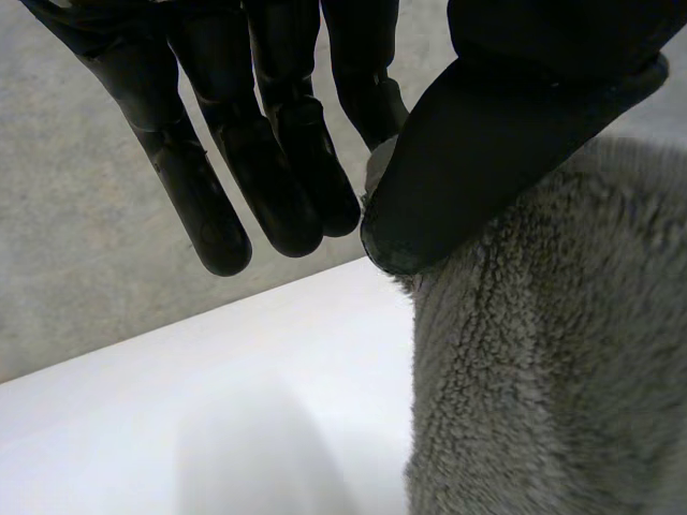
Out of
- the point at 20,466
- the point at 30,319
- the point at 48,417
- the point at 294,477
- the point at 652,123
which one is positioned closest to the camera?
the point at 294,477

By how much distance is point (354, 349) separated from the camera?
460mm

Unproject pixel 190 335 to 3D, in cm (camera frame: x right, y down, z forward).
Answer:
(-20.8, 10.0, 56.8)

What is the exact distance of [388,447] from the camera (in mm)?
325

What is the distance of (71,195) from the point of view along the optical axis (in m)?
0.528

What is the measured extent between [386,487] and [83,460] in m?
0.294

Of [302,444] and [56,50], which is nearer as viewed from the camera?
[302,444]

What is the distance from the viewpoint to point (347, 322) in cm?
51.6

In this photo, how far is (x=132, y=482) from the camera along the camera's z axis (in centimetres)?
35.6

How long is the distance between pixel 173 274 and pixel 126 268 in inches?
2.40

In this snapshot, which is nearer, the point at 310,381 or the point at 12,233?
the point at 310,381

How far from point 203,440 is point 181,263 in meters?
0.286

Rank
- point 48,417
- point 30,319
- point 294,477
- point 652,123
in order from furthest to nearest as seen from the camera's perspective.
point 652,123
point 30,319
point 48,417
point 294,477

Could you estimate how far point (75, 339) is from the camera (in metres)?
0.571

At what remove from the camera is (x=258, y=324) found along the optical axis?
0.557 m

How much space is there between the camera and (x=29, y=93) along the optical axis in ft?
1.602

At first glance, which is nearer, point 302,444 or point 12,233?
point 302,444

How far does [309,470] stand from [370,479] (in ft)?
0.167

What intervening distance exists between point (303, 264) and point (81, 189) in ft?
1.037

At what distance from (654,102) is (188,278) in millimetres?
944

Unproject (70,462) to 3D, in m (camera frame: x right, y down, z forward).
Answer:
(-0.258, 0.190, 0.392)

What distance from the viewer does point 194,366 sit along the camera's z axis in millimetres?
499

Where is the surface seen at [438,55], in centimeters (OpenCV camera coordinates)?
(14.8, -32.6, 66.2)
